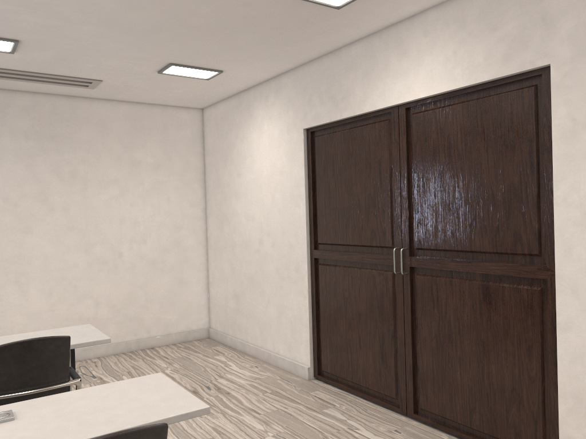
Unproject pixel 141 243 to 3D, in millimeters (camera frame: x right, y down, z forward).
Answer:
(-1799, 280, 6032)

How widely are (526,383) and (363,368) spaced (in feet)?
4.74

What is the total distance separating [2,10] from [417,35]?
276 cm

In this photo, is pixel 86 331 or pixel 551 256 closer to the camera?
pixel 551 256

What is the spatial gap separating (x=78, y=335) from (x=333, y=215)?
224 cm

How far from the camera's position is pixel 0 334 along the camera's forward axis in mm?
5203

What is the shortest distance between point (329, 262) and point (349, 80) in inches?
62.1

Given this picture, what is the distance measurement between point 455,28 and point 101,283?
452 cm

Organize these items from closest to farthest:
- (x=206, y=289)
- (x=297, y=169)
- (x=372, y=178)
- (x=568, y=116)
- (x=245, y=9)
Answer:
1. (x=568, y=116)
2. (x=245, y=9)
3. (x=372, y=178)
4. (x=297, y=169)
5. (x=206, y=289)

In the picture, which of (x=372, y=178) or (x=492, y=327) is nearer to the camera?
(x=492, y=327)

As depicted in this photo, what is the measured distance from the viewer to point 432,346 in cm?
359

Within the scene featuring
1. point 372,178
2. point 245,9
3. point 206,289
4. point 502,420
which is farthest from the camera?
point 206,289

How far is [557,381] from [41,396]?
9.43 feet

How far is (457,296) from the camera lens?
341cm

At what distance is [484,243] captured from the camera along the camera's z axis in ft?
10.6

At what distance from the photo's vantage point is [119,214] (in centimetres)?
589

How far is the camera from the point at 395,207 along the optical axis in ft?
12.6

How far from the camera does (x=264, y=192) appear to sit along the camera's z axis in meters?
5.31

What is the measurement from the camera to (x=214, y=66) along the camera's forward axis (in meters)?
4.65

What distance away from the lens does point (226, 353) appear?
5722 millimetres

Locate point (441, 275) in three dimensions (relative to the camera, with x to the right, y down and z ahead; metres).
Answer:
(1.03, 0.39, 3.53)

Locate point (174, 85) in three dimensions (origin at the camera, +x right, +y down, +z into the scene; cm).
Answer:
(-123, -140, 528)
